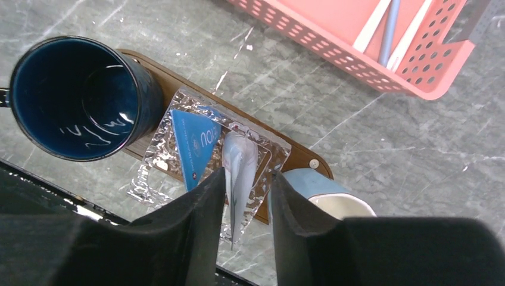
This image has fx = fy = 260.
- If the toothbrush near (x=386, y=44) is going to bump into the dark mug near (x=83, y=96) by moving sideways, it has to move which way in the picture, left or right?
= left
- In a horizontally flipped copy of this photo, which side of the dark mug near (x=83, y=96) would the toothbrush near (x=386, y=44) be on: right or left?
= left
